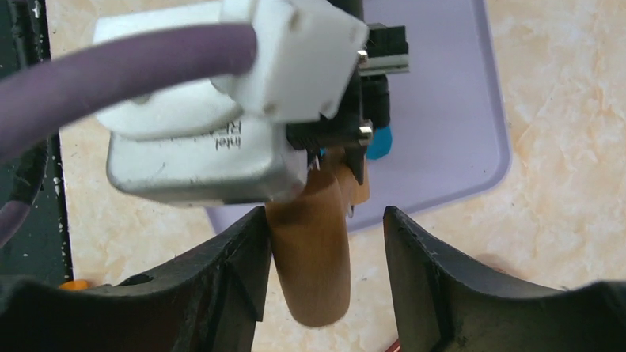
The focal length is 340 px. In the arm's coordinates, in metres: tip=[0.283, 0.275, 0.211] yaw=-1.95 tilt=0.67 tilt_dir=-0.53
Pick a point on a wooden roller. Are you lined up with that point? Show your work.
Wooden roller: pixel (306, 221)
Spot straight below the gripper: (326, 214)
Error right in the picture ≈ -0.009 m
Error up in the picture ≈ 0.007 m (measured parallel to the ground, though from here the point appears below the landing spot)
Picture right, in the arm's axes = (cos(yaw), sin(yaw)) = (cos(-1.95), sin(-1.95)) = (-0.370, -0.929)
Picture up, in the arm's axes = (-sin(yaw), cos(yaw)) = (0.929, -0.370)
Move = error right * picture right + error up * picture up = -0.009 * (-0.370, -0.929) + 0.007 * (0.929, -0.370) = (0.010, 0.006) m
Goal = tip + move = (0.283, 0.275) + (0.010, 0.006) = (0.293, 0.281) m
Distance to move = sqrt(0.010^2 + 0.006^2) = 0.012 m
Lined up (within 0.02 m)? 0.012 < 0.02, so yes
